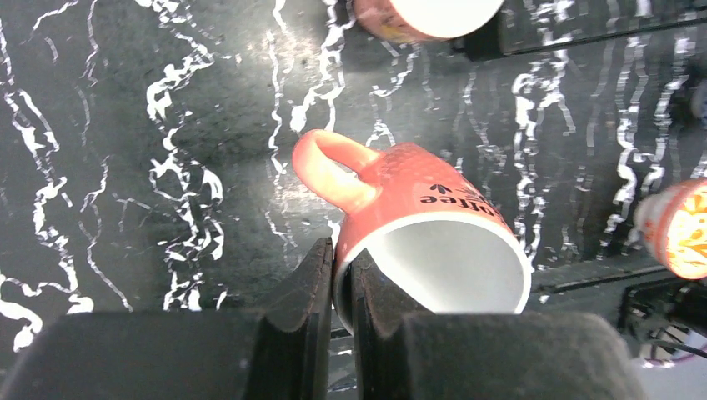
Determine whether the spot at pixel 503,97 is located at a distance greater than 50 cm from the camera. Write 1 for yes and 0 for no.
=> 0
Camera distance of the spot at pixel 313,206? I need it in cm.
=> 32.3
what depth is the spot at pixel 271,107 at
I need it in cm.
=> 29.1
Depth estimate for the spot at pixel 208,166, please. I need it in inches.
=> 11.5
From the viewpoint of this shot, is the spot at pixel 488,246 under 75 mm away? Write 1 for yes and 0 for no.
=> 0
